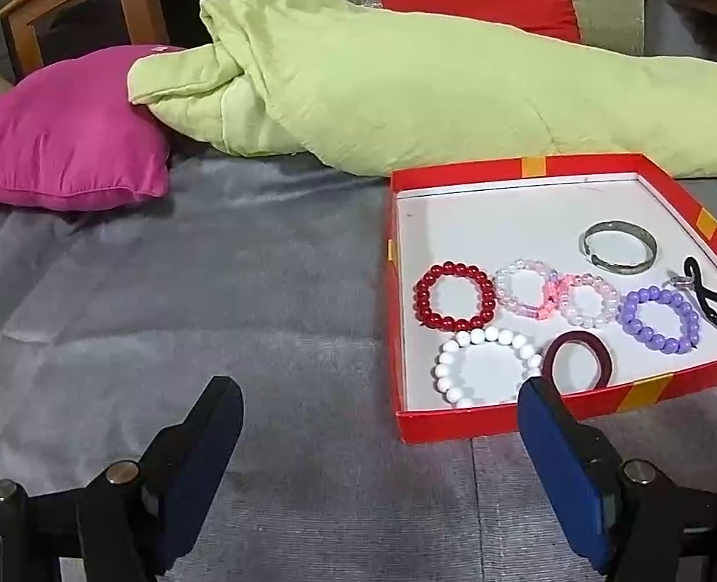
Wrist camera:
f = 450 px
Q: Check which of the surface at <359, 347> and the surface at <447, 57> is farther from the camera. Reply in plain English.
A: That would be the surface at <447, 57>.
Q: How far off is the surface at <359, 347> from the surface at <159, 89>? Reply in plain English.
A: Around 382 millimetres.
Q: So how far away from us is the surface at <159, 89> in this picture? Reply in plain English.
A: Close to 439 millimetres.
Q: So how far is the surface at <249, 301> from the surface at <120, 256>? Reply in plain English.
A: Roughly 219 millimetres in a straight line.
